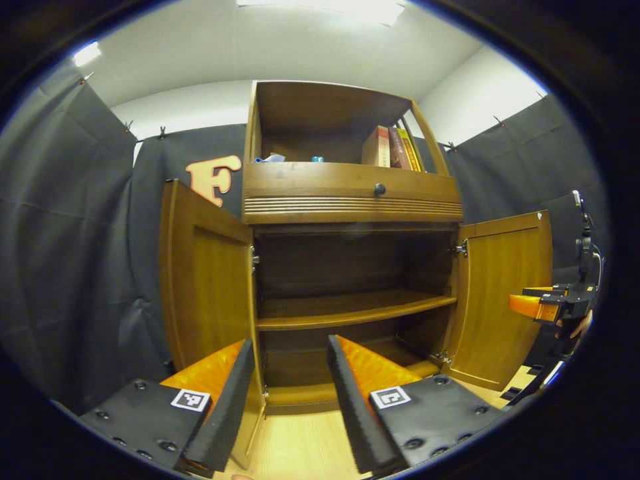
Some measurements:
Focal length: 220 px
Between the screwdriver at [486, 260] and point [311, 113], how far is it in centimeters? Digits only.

not in this picture

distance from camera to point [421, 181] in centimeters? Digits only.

49.2

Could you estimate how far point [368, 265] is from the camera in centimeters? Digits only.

81.5

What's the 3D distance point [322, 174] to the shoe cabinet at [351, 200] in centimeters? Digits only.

8.9

